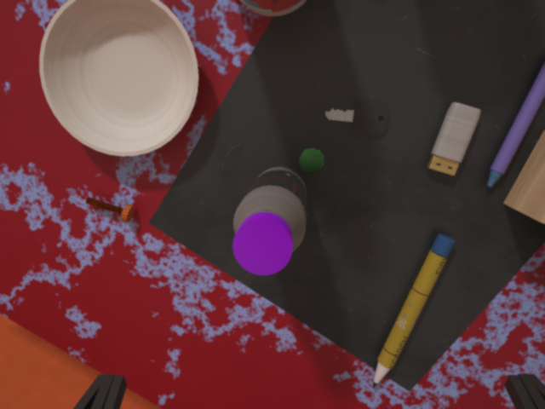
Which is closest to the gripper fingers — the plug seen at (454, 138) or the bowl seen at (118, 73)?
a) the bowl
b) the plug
b

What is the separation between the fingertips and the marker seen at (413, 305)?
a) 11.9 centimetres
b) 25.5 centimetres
b

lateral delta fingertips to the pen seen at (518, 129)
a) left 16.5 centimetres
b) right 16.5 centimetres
b

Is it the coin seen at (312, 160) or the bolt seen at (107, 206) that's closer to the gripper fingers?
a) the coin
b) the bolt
a

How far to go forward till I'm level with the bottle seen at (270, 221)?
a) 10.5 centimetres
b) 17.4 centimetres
a

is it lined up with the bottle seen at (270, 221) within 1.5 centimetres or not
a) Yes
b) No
b

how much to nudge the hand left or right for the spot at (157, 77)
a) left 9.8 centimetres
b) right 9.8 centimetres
a

